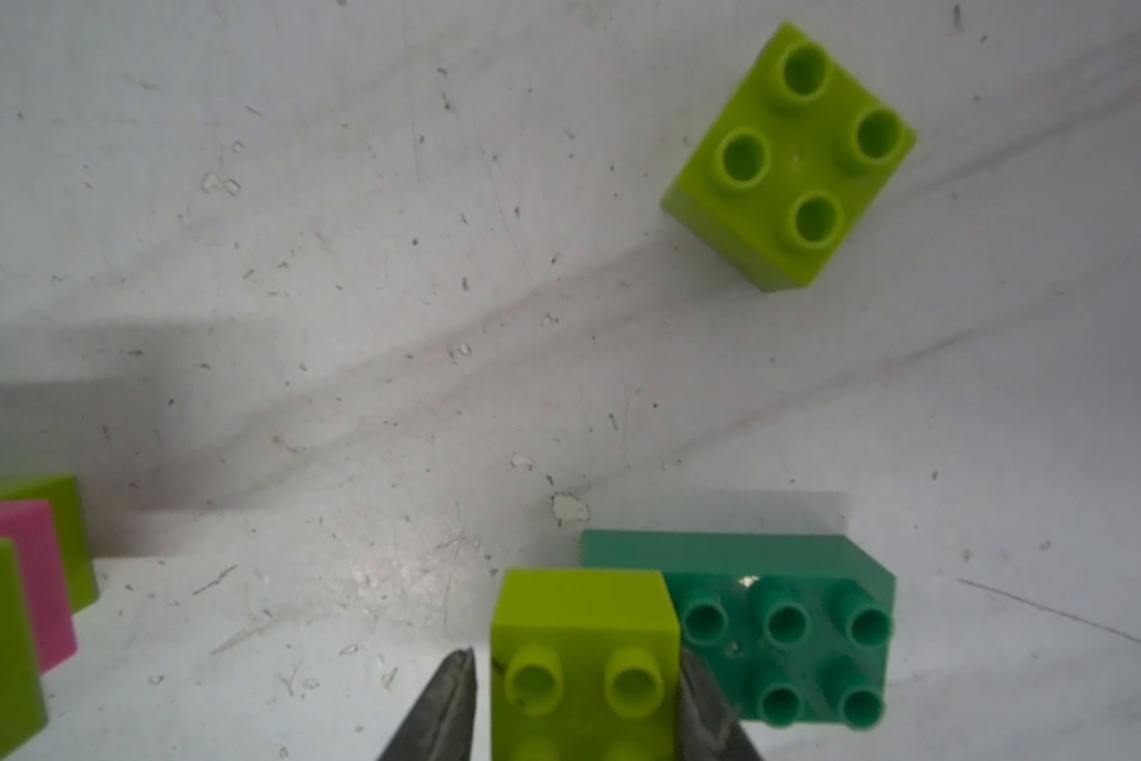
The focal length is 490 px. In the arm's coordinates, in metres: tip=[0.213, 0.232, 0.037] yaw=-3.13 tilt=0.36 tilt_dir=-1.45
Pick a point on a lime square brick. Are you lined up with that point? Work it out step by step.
Lime square brick: pixel (582, 688)
Where the gripper would land: (577, 676)
Gap right in the image ≈ 0.001 m
Gap up in the image ≈ 0.008 m (as if seen from straight overhead; perspective puts the point's pixel below the landing spot)
Image right, in the arm's axes = (cos(yaw), sin(yaw)) = (cos(-3.13), sin(-3.13)) = (-1.000, -0.012)
Image up, in the arm's axes = (-sin(yaw), cos(yaw)) = (0.012, -1.000)
Move = gap right × image right + gap up × image up = 0.001 × (-1.000, -0.012) + 0.008 × (0.012, -1.000) = (-0.001, -0.008) m
Goal = tip + move = (0.213, 0.232) + (-0.001, -0.008) = (0.212, 0.224) m
Distance to move = √((-0.001)² + (-0.008)²) = 0.008 m
Lined up (within 0.02 m)? 0.008 < 0.02, so yes
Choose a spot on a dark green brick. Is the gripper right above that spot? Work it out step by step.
Dark green brick: pixel (784, 626)
Where the gripper would land: (577, 676)
Gap right in the image ≈ 0.040 m
Gap up in the image ≈ 0.009 m
Image right, in the arm's axes = (cos(yaw), sin(yaw)) = (cos(-3.13), sin(-3.13)) = (-1.000, -0.012)
Image up, in the arm's axes = (-sin(yaw), cos(yaw)) = (0.012, -1.000)
Move = gap right × image right + gap up × image up = 0.040 × (-1.000, -0.012) + 0.009 × (0.012, -1.000) = (-0.040, -0.009) m
Goal = tip + move = (0.213, 0.232) + (-0.040, -0.009) = (0.173, 0.223) m
Distance to move = √((-0.040)² + (-0.009)²) = 0.041 m
Lined up (within 0.02 m)? 0.041 ≥ 0.02, so no
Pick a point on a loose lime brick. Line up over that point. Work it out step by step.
Loose lime brick: pixel (789, 157)
Where the gripper would land: (577, 676)
Gap right in the image ≈ 0.037 m
Gap up in the image ≈ 0.092 m
Image right, in the arm's axes = (cos(yaw), sin(yaw)) = (cos(-3.13), sin(-3.13)) = (-1.000, -0.012)
Image up, in the arm's axes = (-sin(yaw), cos(yaw)) = (0.012, -1.000)
Move = gap right × image right + gap up × image up = 0.037 × (-1.000, -0.012) + 0.092 × (0.012, -1.000) = (-0.036, -0.092) m
Goal = tip + move = (0.213, 0.232) + (-0.036, -0.092) = (0.177, 0.140) m
Distance to move = √((-0.036)² + (-0.092)²) = 0.099 m
Lined up before moving (within 0.02 m)? 0.099 ≥ 0.02, so no
